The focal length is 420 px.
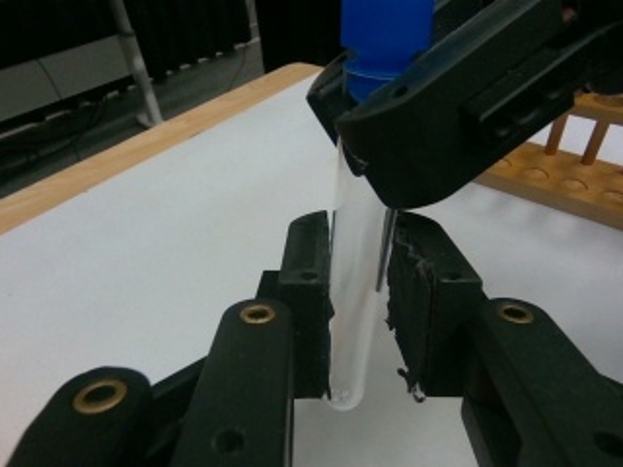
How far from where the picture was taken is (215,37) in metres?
2.396

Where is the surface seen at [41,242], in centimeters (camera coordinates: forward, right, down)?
(34.7, -21.9, 0.7)

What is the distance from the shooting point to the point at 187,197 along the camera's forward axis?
38.1 centimetres

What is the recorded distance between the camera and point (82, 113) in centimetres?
201.9

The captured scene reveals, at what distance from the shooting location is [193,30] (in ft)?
7.483

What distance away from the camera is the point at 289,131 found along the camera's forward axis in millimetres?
460

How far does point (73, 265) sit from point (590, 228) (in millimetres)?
395

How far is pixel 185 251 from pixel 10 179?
167.8 cm

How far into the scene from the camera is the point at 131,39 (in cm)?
159.8

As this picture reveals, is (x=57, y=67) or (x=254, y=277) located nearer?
(x=254, y=277)

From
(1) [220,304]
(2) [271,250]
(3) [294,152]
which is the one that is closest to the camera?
(1) [220,304]

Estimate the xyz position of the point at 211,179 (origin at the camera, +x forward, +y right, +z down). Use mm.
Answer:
(398, -94, -50)

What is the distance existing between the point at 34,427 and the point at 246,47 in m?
2.826

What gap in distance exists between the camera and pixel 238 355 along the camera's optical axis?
0.204ft

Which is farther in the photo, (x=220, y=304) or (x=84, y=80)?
(x=84, y=80)

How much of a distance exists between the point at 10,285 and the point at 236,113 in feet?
1.073

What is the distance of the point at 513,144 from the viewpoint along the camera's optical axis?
3.07 inches
